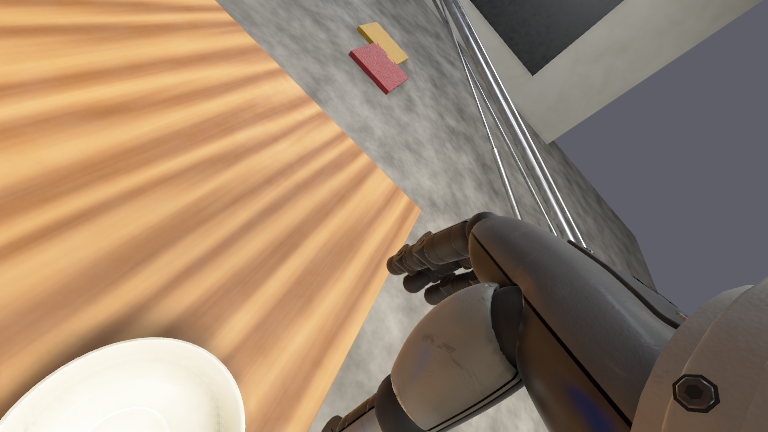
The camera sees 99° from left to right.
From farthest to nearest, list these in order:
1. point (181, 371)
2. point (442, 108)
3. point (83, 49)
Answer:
point (442, 108) > point (83, 49) > point (181, 371)

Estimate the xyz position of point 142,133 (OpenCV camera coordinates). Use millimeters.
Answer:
(-269, -92, 364)

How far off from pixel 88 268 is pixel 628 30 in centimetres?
566.4

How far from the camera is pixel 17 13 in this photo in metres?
0.343

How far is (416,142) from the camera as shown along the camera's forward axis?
95.63 inches

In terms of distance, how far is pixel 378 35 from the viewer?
9.438 ft

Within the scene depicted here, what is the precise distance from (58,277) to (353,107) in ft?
6.559

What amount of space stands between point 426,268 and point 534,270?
0.105m

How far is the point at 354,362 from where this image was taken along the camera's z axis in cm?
122.9

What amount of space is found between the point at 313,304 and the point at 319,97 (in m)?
1.761

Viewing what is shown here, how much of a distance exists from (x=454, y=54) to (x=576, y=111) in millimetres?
2054

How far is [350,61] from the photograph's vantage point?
240.2 centimetres

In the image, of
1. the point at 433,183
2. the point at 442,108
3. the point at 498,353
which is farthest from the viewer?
the point at 442,108

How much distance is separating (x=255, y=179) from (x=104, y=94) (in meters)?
0.177

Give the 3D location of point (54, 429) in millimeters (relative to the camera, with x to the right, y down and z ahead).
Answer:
(-215, 139, 213)

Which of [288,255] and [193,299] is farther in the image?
[288,255]

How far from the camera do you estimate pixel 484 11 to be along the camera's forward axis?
457.0 centimetres

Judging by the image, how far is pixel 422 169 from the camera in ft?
7.497

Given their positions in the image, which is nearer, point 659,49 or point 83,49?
point 83,49

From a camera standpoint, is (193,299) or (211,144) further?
(211,144)

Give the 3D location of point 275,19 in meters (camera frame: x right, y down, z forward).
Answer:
(-0.678, -1.228, 2.046)

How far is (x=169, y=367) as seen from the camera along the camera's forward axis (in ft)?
0.847

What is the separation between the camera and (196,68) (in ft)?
1.506
